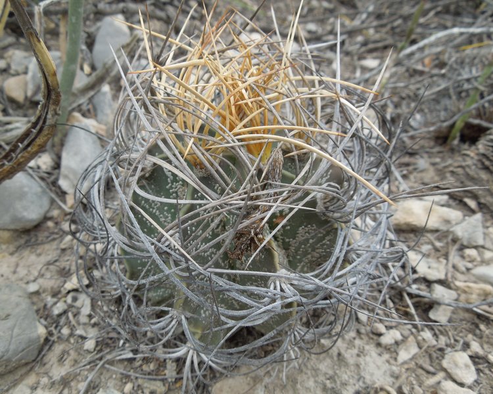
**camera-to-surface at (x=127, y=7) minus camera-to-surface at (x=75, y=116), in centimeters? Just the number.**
6.4

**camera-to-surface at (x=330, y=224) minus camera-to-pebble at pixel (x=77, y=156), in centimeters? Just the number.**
-8.6

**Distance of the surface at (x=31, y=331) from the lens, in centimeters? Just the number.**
29.4

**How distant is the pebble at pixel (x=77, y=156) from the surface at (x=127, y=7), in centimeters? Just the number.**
14.2

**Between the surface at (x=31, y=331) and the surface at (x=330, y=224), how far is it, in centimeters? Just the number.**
15.2

